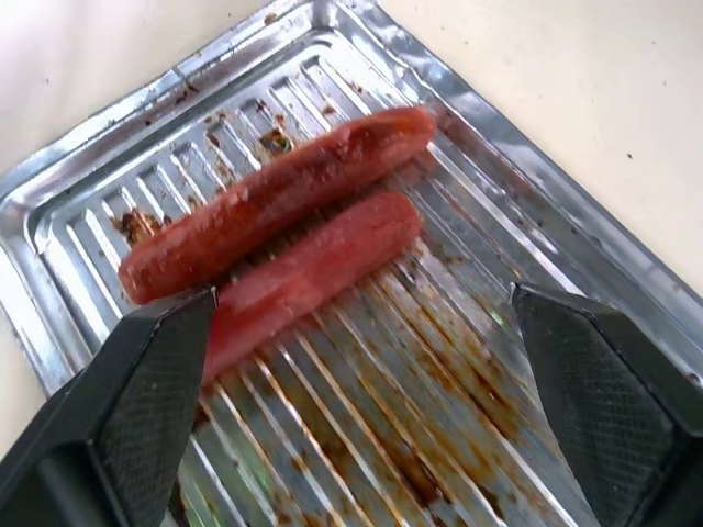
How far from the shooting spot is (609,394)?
0.065 metres

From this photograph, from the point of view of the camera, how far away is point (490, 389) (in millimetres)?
112

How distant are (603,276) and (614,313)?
50 millimetres

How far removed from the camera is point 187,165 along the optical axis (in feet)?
0.464

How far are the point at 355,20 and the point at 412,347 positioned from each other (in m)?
0.113

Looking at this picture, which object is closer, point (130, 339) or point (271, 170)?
point (130, 339)

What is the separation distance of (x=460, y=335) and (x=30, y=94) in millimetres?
177

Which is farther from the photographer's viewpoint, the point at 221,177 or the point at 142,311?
the point at 221,177

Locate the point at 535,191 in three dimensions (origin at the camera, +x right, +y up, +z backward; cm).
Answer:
(5.5, 2.0, -12.4)

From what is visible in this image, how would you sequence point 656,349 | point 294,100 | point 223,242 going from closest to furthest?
point 656,349, point 223,242, point 294,100

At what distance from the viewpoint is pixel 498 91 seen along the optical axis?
0.475ft

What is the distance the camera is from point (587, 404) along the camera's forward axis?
71mm

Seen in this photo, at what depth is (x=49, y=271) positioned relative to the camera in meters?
0.129

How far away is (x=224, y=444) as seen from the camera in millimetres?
114

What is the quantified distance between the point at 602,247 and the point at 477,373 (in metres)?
0.048

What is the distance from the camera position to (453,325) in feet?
0.393

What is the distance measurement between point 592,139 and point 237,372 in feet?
0.423

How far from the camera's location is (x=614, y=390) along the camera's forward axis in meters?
0.064

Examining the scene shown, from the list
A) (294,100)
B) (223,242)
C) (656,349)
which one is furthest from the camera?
(294,100)

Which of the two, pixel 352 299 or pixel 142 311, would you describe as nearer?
pixel 142 311

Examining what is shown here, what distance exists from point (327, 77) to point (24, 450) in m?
0.131

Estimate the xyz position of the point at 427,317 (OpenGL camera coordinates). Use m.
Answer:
(0.023, -0.015, -0.121)

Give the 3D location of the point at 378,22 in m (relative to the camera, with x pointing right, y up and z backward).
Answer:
(0.012, 0.084, -0.151)
